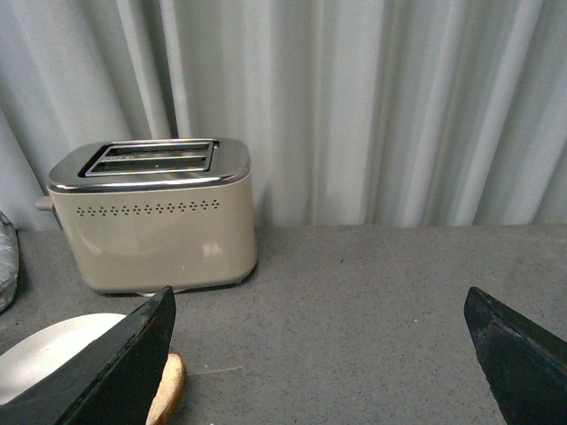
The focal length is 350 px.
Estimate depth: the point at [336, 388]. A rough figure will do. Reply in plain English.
Approximately 380 millimetres.

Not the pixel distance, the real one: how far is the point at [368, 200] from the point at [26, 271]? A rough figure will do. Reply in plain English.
My estimate is 600 millimetres.

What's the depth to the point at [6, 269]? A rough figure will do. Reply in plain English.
Estimated at 494 millimetres.

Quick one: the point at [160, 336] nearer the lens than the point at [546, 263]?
yes

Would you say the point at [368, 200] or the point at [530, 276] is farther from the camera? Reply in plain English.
The point at [368, 200].

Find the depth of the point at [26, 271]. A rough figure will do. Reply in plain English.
Maybe 559 millimetres.

